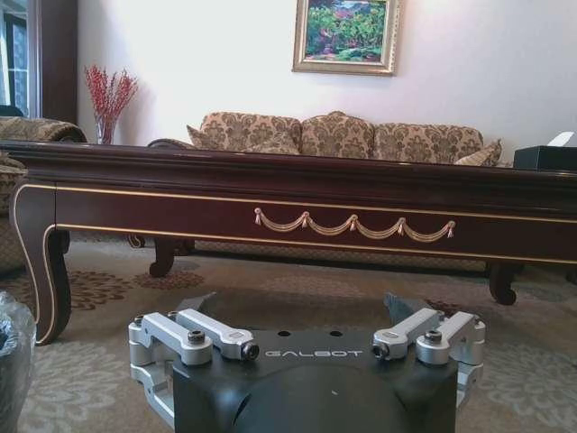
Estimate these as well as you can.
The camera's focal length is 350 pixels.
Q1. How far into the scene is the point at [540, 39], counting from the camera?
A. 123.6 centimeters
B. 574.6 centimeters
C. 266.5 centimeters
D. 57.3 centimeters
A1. C

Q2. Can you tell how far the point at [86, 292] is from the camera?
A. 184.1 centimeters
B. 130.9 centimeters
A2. B

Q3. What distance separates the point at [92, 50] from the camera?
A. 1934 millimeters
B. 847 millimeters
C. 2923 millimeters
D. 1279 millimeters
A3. C

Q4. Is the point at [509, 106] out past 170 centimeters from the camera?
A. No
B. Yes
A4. B

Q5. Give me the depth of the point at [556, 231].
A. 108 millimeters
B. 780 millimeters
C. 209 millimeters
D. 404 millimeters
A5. B

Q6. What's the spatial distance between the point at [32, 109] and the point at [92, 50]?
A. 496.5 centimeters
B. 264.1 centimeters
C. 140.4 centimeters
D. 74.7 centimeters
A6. D

